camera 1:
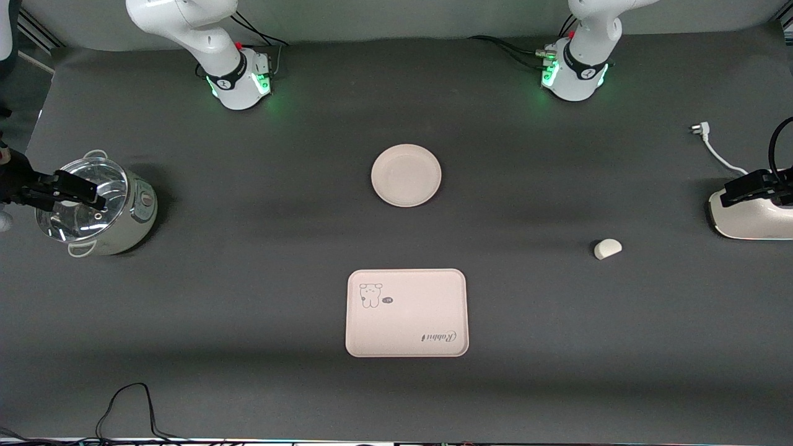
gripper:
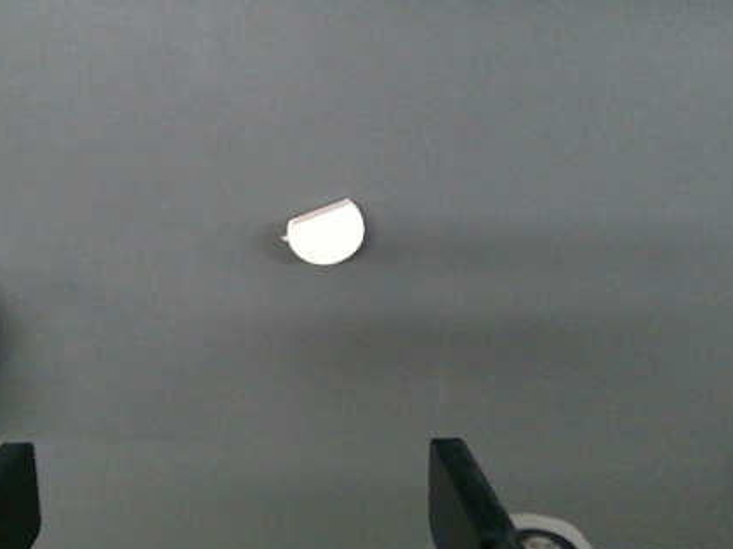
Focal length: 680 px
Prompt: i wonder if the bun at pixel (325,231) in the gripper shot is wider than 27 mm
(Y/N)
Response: Y

